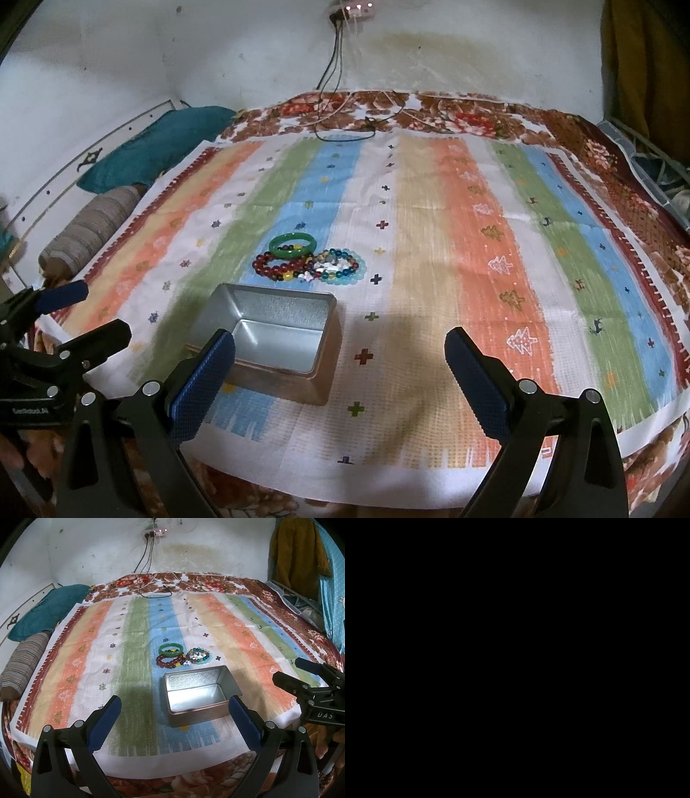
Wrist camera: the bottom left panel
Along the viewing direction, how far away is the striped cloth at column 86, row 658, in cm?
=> ~37.1 centimetres
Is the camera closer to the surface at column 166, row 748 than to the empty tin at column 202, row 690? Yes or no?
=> Yes
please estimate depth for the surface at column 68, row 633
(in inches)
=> ~18.8 inches
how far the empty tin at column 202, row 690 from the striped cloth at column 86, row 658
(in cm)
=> ~37.2 centimetres
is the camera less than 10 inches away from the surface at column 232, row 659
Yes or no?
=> No
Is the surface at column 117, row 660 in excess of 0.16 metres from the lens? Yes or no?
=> Yes
